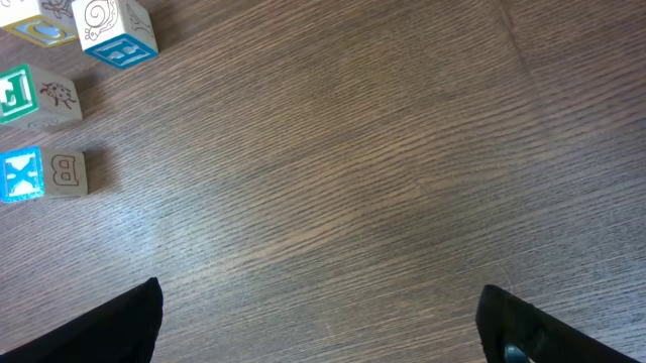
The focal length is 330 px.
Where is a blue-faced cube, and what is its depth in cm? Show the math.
Position in the image: (113, 20)
Opposite edges: (80, 39), (149, 22)
Size in the image = sqrt((149 - 80)**2 + (39 - 22)**2) = 71 px
Real size ~ 4.0 cm
Depth = focal length * real size / size in the image = 330 * 4.0 / 71 = 18.6 cm
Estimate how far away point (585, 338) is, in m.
0.063
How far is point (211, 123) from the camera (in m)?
0.203
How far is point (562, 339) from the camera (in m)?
0.063
